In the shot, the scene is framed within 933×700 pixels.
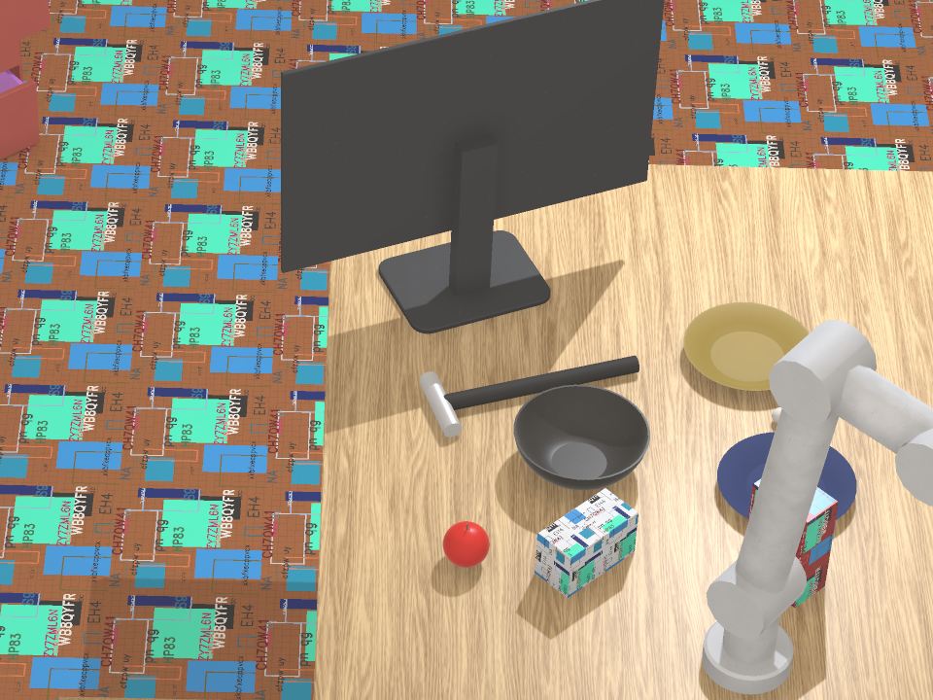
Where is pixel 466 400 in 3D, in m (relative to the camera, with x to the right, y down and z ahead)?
(-0.001, 0.070, 4.682)

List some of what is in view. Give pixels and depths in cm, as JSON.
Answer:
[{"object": "bowl", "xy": [581, 437], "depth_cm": 465.7}, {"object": "plate", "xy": [741, 343], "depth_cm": 481.6}]

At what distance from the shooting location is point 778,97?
21.082 ft

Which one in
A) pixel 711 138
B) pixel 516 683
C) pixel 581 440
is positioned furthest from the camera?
pixel 711 138

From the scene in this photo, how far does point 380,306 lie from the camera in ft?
15.915

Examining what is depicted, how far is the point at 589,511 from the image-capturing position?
14.596 ft

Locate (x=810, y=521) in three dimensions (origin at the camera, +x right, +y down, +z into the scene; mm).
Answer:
(447, 223, 4332)

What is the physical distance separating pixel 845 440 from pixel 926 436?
0.781 meters

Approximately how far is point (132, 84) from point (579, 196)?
68.33 inches

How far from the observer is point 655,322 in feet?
15.908

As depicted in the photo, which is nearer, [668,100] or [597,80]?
[597,80]

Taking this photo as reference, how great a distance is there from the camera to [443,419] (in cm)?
464.8

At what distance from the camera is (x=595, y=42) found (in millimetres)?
4681

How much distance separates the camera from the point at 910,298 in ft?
16.102

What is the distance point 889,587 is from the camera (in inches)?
176.12

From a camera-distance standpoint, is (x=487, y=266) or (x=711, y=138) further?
(x=711, y=138)

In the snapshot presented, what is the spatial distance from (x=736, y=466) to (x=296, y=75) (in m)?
0.813

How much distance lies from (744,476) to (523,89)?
626mm
